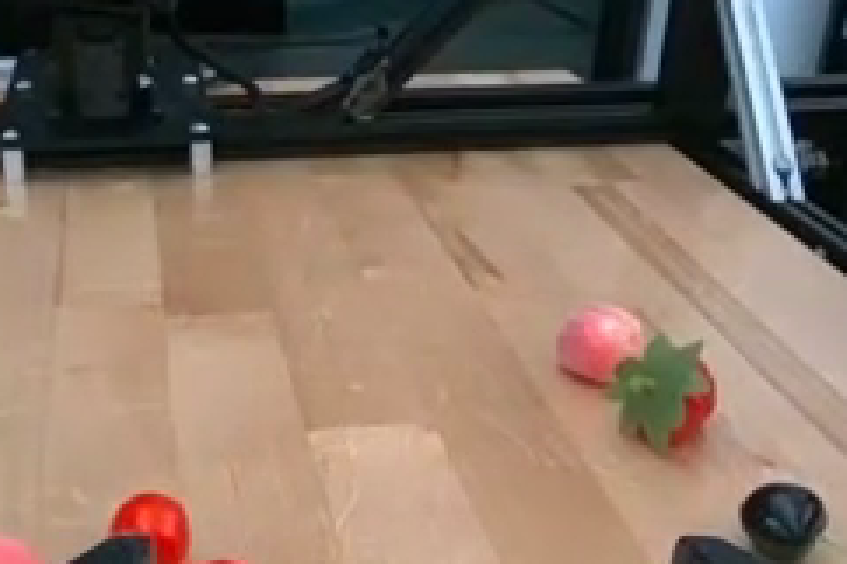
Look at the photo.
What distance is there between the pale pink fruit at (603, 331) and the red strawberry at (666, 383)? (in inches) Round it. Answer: 2in
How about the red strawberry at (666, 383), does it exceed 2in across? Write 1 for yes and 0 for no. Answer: 0
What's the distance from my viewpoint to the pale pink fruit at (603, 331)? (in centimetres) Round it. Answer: 44cm
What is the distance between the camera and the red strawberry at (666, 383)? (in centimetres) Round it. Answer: 40cm
